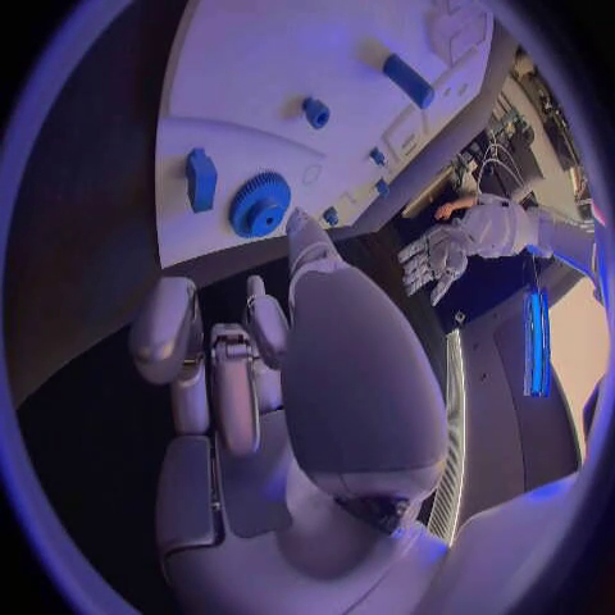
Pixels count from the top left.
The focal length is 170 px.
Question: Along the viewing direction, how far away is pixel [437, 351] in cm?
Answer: approximately 171.5 centimetres

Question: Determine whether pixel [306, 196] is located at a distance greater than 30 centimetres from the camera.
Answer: no

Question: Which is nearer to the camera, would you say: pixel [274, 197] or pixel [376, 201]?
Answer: pixel [274, 197]

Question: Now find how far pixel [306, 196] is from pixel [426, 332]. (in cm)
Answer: approximately 202.2 centimetres

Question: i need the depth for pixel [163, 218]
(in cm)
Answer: approximately 9.2 centimetres

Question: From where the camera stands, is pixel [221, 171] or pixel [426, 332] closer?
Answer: pixel [221, 171]

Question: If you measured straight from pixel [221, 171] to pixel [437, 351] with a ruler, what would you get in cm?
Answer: approximately 241.8 centimetres

